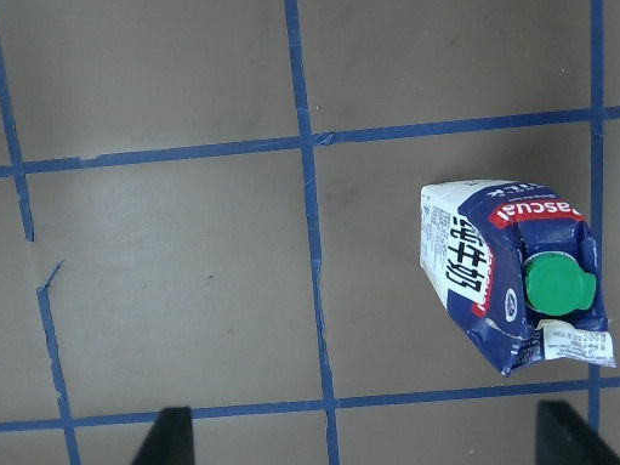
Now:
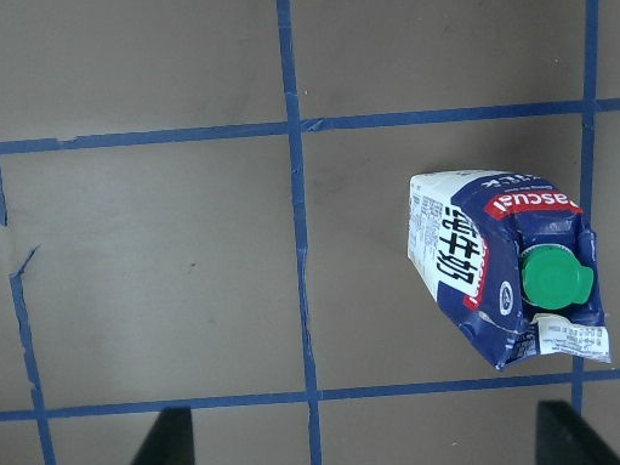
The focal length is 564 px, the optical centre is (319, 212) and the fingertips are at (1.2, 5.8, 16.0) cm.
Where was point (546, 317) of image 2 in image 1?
[551, 323]
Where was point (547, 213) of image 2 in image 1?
[550, 221]
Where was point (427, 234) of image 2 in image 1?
[437, 244]
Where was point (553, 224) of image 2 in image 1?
[556, 232]
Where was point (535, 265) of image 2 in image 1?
[538, 272]
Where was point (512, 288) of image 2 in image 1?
[516, 295]
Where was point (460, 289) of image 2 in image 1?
[468, 297]
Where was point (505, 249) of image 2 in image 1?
[508, 257]
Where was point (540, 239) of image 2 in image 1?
[543, 247]
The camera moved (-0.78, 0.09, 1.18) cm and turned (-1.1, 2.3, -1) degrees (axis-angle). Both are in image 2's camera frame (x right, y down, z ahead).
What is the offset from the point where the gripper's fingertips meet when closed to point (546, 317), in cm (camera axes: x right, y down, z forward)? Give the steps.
In image 1: (551, 323)
Lens distortion: small
Corrected for the turn = (551, 323) rotated by (1.1, -2.3, 1) degrees = (522, 314)
Disparity in x = 522 - 546 = -24 px
Pixels from centre = 522 - 319 = 203 px
Depth = (focal length × move right - pixels from centre × move ahead) / disparity = (564 × (-0.78) - 203 × 1.18) / (-24) = (-439.92 - 239.54) / (-24) = -679.46 / (-24) = 28.3 cm
Right of the camera = (x - centre x) × depth / focal length = (546 - 319) × 28.3 / 564 = 11.4 cm
Down from the camera = (y - centre y) × depth / focal length = (317 - 212) × 28.3 / 564 = 5.3 cm
From the fingertips = (right, down, depth) - fingertips = (11.4, 5.3, 28.3) - (1.2, 5.8, 16.0) = (10.2, -0.5, 12.3) cm
Between the fingers? no
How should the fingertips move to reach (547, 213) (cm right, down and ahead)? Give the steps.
In image 1: (550, 221)
Lens distortion: small
Corrected for the turn = (550, 221) rotated by (1.1, -2.3, 1) degrees = (524, 214)
Disparity in x = 524 - 547 = -23 px
Pixels from centre = 524 - 319 = 205 px
Depth = (focal length × move right - pixels from centre × move ahead) / disparity = (564 × (-0.78) - 205 × 1.18) / (-23) = (-439.92 - 241.9) / (-23) = -681.82 / (-23) = 29.6 cm
Right of the camera = (x - centre x) × depth / focal length = (547 - 319) × 29.6 / 564 = 12.0 cm
Down from the camera = (y - centre y) × depth / focal length = (213 - 212) × 29.6 / 564 = 0.1 cm
From the fingertips = (right, down, depth) - fingertips = (12.0, 0.1, 29.6) - (1.2, 5.8, 16.0) = (10.8, -5.7, 13.6) cm
Between the fingers? no
